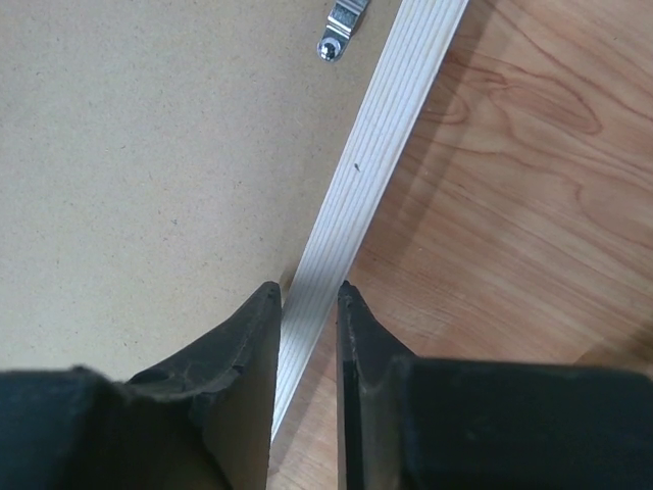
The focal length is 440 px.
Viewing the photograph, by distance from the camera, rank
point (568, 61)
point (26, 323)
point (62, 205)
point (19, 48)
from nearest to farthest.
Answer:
point (568, 61), point (19, 48), point (62, 205), point (26, 323)

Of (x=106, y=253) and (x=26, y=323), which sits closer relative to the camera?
(x=106, y=253)

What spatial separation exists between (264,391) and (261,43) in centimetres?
9.9

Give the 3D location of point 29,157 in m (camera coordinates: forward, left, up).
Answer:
(0.164, 0.114, 0.033)

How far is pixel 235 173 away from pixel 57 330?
11.8 cm

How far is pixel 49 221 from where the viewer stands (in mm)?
173

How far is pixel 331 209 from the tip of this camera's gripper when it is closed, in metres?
0.03

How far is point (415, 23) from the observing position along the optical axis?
0.400 feet

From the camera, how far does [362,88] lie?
130mm

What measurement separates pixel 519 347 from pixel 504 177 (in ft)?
0.20

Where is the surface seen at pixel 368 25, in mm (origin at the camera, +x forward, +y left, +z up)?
(124, -12, 63)

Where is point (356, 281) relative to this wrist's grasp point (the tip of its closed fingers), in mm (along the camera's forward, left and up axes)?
(10, -19, 4)

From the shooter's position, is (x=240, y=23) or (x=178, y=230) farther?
(x=178, y=230)

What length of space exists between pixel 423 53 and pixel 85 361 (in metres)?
0.19

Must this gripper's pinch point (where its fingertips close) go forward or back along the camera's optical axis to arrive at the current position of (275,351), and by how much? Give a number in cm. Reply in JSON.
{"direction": "back", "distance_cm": 2.0}

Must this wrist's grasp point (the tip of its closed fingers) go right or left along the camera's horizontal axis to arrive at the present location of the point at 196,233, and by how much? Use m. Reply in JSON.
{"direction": "left", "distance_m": 0.038}

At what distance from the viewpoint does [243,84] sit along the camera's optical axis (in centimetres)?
13.6

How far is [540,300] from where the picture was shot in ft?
0.48

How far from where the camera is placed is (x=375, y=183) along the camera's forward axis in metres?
0.14

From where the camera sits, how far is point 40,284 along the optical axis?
0.18 meters

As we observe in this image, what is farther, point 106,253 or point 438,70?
point 106,253

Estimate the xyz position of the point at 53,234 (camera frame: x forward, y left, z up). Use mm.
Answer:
(174, 111, 4)

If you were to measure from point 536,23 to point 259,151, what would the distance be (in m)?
0.09

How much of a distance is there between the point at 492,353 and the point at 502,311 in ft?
0.06

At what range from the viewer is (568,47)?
4.83 inches

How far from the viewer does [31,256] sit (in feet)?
0.59

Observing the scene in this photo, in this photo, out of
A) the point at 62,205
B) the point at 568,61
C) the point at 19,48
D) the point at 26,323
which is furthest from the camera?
the point at 26,323
